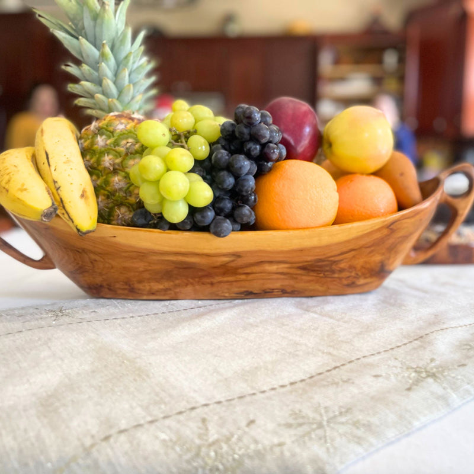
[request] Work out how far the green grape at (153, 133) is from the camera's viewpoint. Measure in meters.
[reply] 0.682 m
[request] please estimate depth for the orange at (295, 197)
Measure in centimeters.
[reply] 68.3 cm
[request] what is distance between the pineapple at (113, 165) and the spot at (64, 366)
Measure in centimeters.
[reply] 24.0 cm
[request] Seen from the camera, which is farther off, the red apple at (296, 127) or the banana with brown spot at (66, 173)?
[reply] the red apple
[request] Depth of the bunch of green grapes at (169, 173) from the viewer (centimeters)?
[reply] 65.2 cm
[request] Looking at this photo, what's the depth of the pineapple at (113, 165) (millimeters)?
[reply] 713 mm
